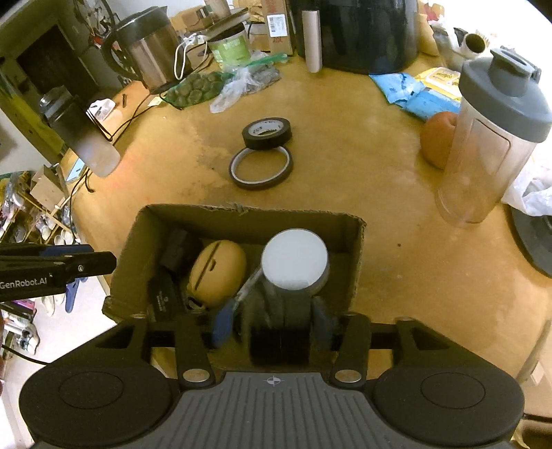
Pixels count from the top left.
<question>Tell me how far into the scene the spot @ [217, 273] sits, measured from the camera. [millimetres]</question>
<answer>239 mm</answer>
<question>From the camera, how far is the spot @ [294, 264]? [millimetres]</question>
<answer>200 mm</answer>
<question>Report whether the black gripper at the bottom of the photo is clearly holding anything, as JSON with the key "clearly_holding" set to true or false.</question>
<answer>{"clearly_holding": false}</answer>
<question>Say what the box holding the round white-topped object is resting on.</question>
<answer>The box is resting on a wooden table.</answer>
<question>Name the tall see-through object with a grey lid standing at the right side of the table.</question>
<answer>It is a clear container with a grey lid, like a shaker bottle or blender cup.</answer>
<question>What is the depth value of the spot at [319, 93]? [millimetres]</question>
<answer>416 mm</answer>
